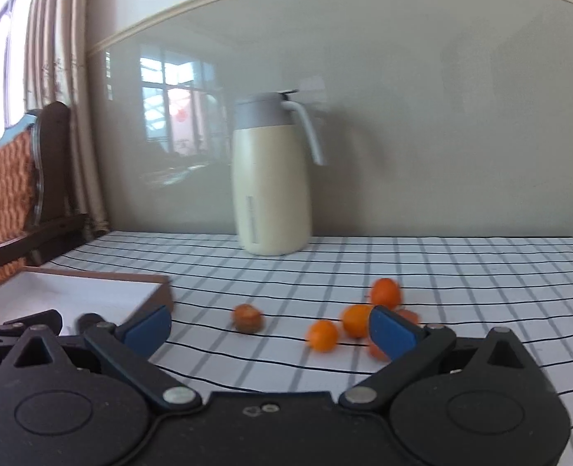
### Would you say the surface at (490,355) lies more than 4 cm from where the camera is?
Yes

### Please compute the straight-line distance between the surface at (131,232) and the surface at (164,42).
49.5 cm

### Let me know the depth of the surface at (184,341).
30.6 cm

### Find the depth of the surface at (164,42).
60.8 cm

